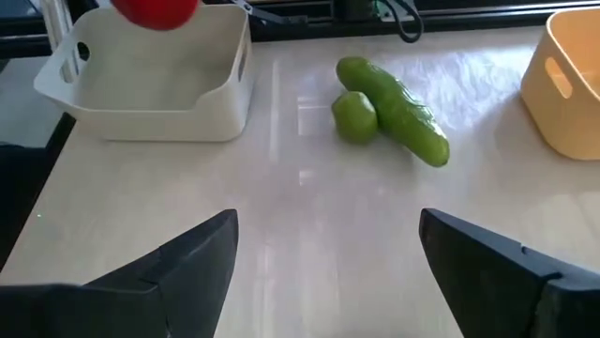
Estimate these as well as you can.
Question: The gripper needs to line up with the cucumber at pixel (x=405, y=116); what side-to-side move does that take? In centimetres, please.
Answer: right: 8.7

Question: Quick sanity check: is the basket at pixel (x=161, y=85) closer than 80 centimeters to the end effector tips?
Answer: Yes.

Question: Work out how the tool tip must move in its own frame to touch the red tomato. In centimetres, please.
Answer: left: 12.2, up: 8.5, forward: 15.6

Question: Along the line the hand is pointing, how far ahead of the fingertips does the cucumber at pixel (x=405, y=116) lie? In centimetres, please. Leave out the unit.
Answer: 20.1

